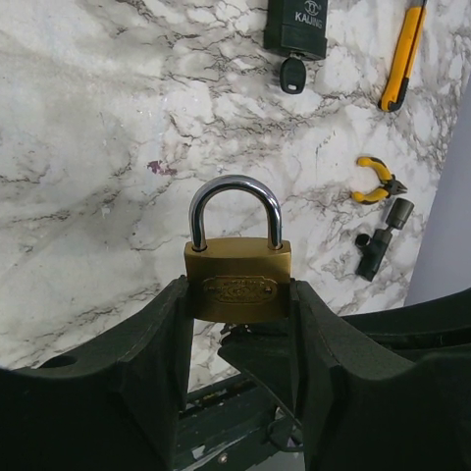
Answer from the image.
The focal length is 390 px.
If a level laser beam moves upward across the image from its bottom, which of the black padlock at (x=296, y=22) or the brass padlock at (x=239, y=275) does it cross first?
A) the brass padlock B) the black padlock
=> A) the brass padlock
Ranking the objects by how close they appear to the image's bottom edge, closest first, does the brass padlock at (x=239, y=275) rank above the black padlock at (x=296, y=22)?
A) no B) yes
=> B) yes
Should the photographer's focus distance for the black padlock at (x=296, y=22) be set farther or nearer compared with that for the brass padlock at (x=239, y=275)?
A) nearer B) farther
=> B) farther
